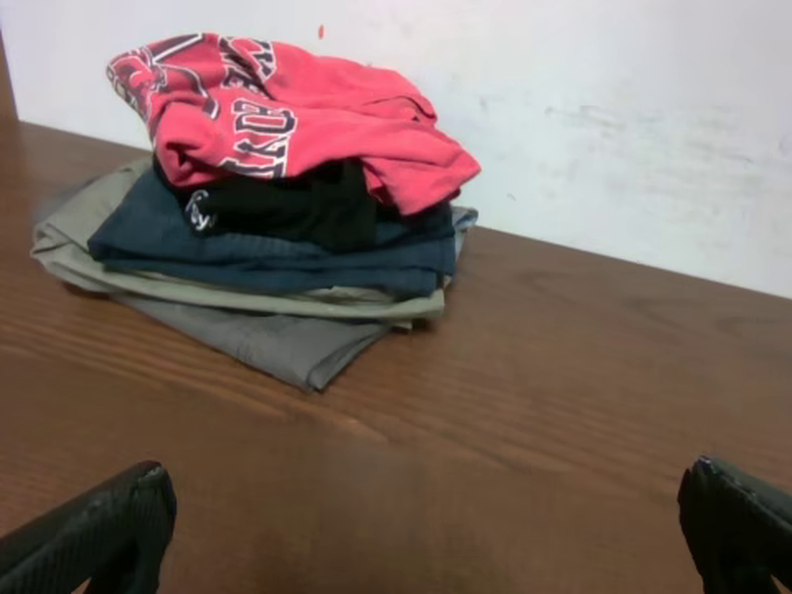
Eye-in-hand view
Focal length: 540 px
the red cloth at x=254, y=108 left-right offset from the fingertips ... Left 0.119 m.
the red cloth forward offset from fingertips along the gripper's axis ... 0.311 m.
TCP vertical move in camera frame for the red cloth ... Up.
